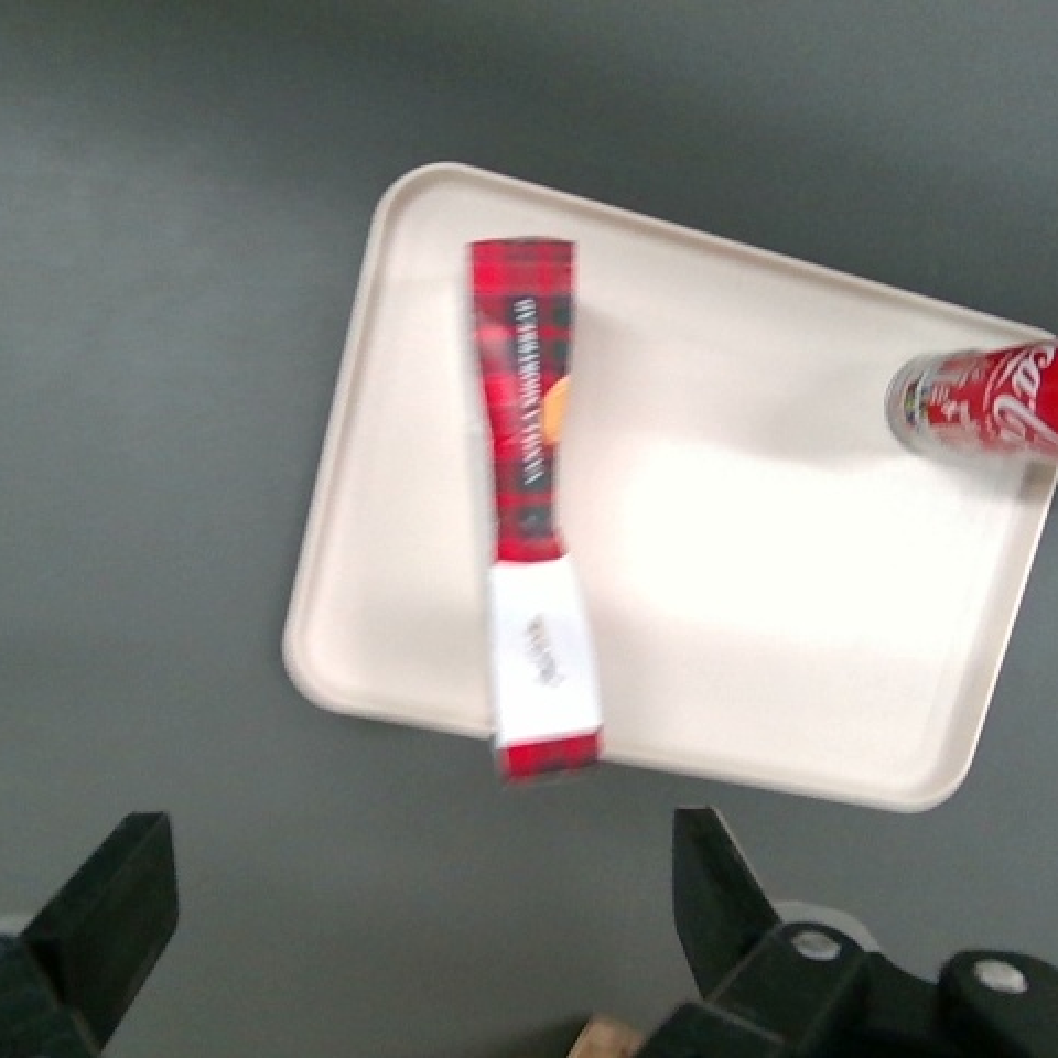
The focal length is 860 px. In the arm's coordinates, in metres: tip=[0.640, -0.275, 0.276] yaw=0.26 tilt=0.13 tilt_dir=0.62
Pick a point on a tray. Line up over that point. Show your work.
Tray: at (805, 585)
Spot straight below the gripper: (385, 584)
Offset right in the image ~ 0.220 m
Offset up in the image ~ -0.008 m
Image right, in the arm's axes = (cos(yaw), sin(yaw)) = (cos(0.26), sin(0.26)) = (0.966, 0.257)
Image up, in the arm's axes = (-sin(yaw), cos(yaw)) = (-0.257, 0.966)
Move = offset right * image right + offset up * image up = 0.220 * (0.966, 0.257) + (-0.008) * (-0.257, 0.966) = (0.215, 0.049) m
New position = tip + move = (0.640, -0.275) + (0.215, 0.049) = (0.855, -0.226) m
Distance to move = sqrt(0.215**2 + 0.049**2) = 0.221 m
Lined up before moving (within 0.02 m)? 0.221 >= 0.02, so no
